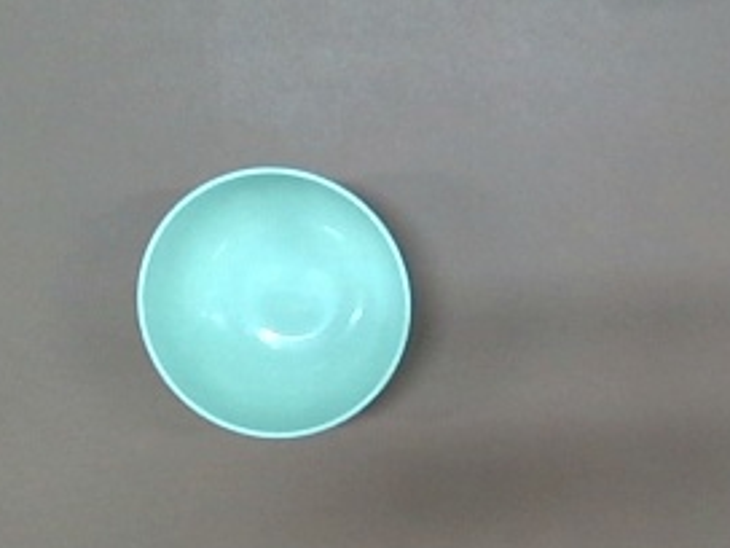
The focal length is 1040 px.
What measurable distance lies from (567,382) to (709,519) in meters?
0.113

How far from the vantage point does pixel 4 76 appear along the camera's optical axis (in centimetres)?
56.9

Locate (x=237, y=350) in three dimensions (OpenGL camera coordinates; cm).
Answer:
(-6.7, -4.1, -56.3)

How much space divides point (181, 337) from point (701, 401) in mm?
280

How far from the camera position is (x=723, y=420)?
1.812 feet

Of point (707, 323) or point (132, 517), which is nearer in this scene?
point (707, 323)

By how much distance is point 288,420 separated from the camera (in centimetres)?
53.9

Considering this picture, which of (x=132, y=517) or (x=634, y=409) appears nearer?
(x=634, y=409)

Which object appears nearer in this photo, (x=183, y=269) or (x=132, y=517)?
(x=183, y=269)

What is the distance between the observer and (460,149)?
0.549m

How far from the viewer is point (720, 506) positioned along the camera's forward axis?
22.02 inches

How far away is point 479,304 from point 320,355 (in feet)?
0.293

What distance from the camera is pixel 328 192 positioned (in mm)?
528

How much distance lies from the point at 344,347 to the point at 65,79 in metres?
0.204

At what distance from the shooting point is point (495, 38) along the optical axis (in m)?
0.538

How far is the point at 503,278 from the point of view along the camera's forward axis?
556mm

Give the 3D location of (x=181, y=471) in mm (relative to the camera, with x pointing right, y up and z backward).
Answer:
(-102, -111, -592)

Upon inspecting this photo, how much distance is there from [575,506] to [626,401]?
6.6 cm

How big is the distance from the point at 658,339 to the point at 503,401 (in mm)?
91

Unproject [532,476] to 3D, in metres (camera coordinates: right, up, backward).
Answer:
(0.094, -0.113, -0.569)

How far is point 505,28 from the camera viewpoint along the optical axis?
0.537 m
